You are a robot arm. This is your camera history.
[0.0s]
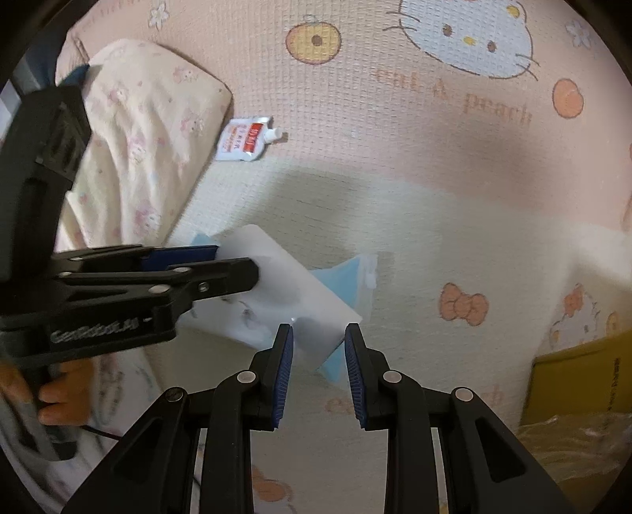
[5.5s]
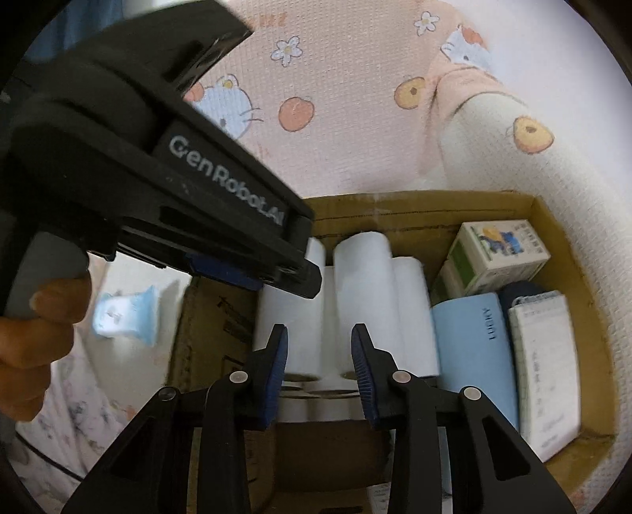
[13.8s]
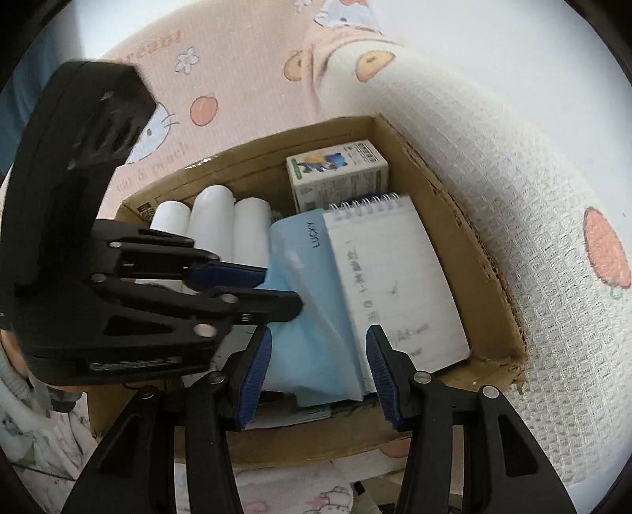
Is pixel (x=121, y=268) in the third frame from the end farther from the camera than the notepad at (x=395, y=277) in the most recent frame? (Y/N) N.
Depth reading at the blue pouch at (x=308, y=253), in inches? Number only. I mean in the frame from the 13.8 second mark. 7.5
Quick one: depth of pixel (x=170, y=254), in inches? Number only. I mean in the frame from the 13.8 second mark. 5.4
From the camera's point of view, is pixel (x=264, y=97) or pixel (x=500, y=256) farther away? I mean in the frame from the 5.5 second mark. pixel (x=264, y=97)
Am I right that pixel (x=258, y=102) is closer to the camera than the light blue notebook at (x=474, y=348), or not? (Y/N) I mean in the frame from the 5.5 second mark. N.
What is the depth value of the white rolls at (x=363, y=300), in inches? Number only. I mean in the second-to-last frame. 6.1
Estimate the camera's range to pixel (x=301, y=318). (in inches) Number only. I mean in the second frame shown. 6.3
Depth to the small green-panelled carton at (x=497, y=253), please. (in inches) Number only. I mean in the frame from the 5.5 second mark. 5.8
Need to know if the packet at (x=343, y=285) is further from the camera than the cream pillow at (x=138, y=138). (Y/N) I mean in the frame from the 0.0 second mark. N.
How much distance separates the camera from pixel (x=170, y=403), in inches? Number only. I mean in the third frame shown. 2.5
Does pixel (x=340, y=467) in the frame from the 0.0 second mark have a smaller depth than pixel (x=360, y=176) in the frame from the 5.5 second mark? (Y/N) Y.
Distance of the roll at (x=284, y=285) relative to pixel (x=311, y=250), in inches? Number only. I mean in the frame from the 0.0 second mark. 2.2
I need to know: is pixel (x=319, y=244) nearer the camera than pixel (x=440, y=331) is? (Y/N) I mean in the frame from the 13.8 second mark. N.
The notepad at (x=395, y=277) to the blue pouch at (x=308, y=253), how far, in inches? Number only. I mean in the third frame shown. 2.7
